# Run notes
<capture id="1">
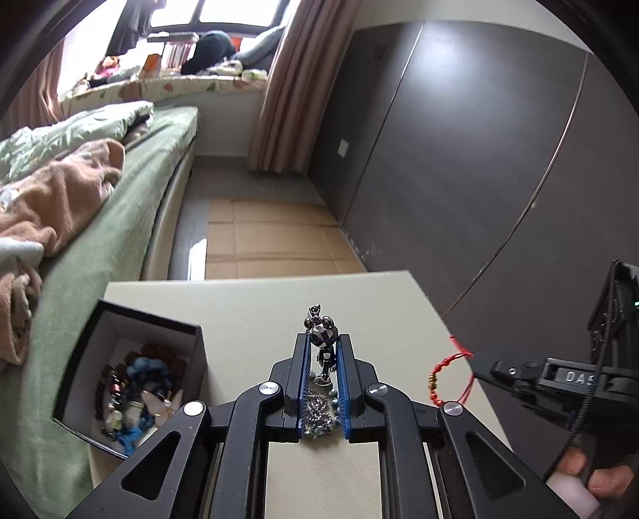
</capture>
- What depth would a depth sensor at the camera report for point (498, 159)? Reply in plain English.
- Depth: 18.7 inches.
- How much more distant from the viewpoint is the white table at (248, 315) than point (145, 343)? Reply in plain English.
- Just about 2.7 inches.
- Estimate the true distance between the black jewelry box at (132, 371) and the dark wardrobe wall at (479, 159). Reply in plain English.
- approx 32.1 inches
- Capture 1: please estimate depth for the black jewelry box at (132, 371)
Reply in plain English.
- Estimated at 5.4 inches.
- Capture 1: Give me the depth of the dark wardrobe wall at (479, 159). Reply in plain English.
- About 20.8 inches from the camera.
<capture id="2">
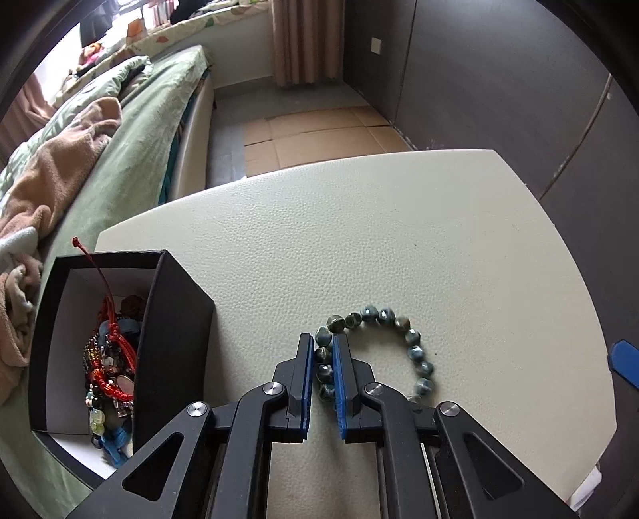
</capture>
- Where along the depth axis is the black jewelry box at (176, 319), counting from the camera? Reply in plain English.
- That's 3.6 inches.
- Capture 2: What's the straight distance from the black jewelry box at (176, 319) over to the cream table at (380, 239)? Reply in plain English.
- Somewhere around 4.9 inches.
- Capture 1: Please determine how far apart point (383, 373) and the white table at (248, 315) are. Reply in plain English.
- Looks like 6.1 inches.
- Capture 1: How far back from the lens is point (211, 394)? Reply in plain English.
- The depth is 7.1 inches.
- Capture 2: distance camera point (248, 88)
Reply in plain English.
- It's about 44.2 inches away.
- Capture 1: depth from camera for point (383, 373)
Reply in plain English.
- 9.6 inches from the camera.
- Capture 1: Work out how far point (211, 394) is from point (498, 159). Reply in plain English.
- Close to 30.1 inches.
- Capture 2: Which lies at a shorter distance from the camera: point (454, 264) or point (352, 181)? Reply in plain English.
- The closer one is point (454, 264).
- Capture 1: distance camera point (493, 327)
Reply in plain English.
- Looks like 20.9 inches.
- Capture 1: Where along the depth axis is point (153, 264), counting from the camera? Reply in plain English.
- Its depth is about 18.6 inches.
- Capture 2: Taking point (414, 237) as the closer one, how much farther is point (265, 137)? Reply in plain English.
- Just about 29.9 inches.
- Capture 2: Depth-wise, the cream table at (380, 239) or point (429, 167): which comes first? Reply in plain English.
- Looks like the cream table at (380, 239).
